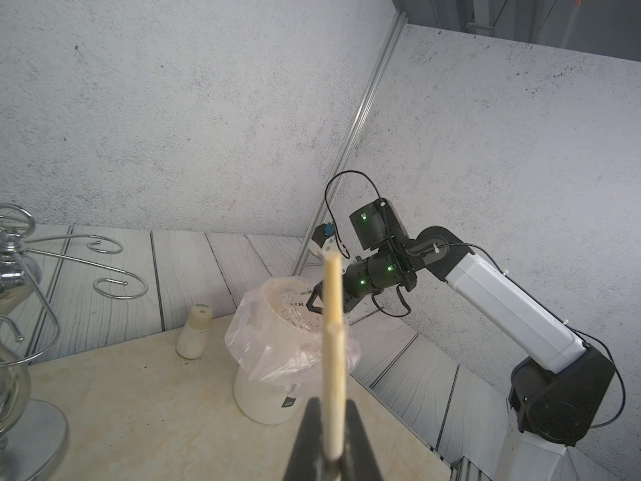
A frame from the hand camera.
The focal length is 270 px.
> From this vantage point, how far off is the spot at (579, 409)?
0.319 m
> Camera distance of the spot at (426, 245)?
0.361 m
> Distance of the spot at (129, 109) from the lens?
0.447 m
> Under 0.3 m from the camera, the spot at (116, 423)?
nope
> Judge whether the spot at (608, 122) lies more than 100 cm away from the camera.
nope
